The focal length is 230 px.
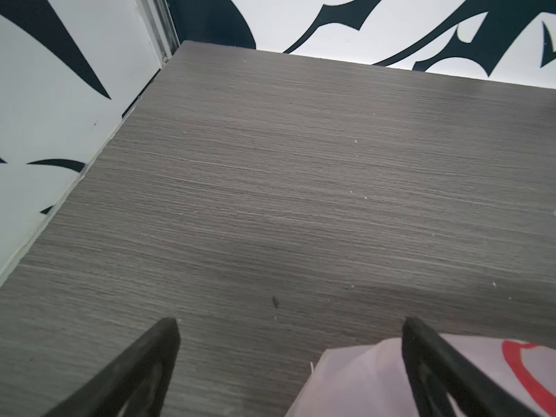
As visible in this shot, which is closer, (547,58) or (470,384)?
(470,384)

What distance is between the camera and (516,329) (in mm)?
171

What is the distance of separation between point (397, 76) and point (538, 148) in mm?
194

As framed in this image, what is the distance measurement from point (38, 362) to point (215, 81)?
0.322 metres

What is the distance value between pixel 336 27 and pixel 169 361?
432 mm

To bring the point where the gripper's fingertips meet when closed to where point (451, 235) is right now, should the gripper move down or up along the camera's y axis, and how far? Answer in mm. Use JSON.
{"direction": "up", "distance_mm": 25}

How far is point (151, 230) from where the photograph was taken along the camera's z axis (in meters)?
0.208

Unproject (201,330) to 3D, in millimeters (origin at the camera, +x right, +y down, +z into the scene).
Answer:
(-54, 81, 169)

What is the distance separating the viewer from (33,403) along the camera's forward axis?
14.9 centimetres

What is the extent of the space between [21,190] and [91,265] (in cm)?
13.5

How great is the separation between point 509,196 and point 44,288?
16.75 inches

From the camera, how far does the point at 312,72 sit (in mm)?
343

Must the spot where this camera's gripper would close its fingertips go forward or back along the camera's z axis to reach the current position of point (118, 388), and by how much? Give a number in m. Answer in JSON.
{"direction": "back", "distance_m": 0.032}

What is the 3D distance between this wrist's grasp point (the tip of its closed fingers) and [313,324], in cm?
8.4

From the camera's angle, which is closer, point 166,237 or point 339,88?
point 166,237

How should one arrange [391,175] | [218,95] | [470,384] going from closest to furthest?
[470,384] < [391,175] < [218,95]

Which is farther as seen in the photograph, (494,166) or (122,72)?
(122,72)

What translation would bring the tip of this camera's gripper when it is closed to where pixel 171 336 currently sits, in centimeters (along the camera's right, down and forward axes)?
(-4.3, -0.2, -0.5)

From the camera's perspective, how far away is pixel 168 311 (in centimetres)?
17.5

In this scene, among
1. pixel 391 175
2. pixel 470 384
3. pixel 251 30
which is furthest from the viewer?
pixel 251 30

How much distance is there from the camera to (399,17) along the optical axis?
33.0 centimetres

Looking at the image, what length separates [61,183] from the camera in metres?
0.277

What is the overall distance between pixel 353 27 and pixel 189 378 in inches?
17.62

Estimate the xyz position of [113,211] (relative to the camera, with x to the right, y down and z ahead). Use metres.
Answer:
(-0.152, 0.002, 0.218)

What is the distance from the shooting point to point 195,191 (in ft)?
0.753

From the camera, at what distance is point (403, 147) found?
0.266 meters

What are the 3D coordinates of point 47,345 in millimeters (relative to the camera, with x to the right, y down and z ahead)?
(-157, 87, 164)
